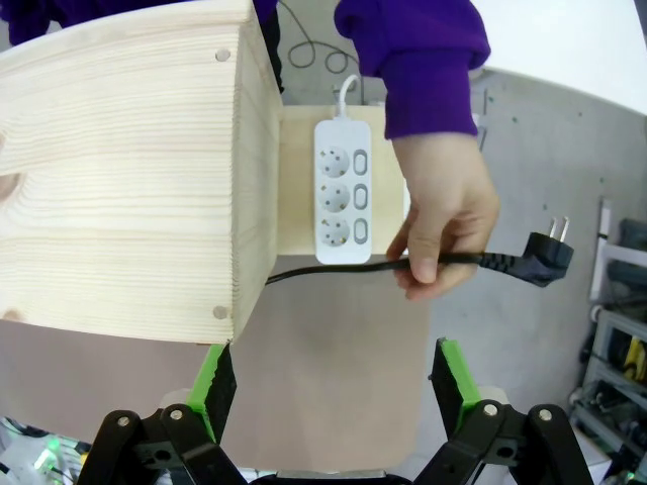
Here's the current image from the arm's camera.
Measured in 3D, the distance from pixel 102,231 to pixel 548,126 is 70 in.
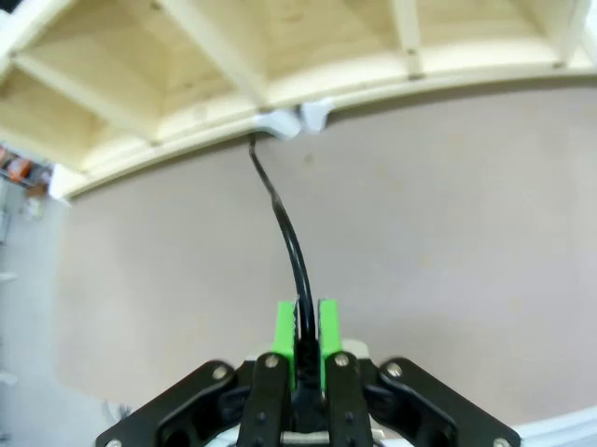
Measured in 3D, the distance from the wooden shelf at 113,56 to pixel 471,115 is 19 in.
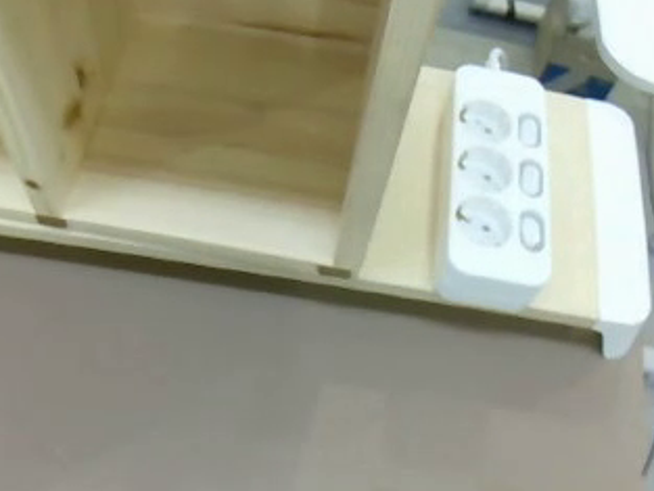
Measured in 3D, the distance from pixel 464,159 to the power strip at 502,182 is 1 in.
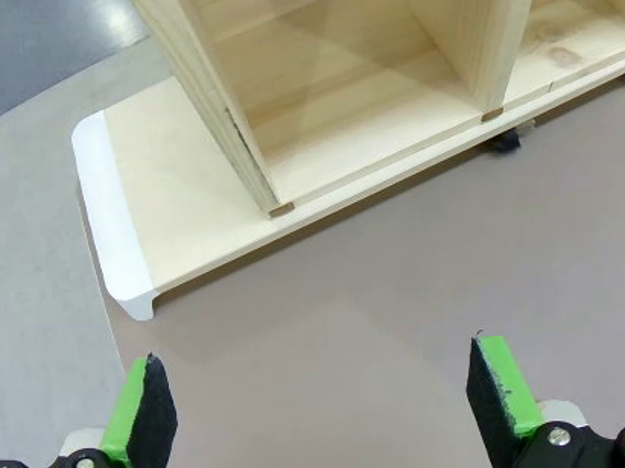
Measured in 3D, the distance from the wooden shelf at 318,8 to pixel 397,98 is 5 in.
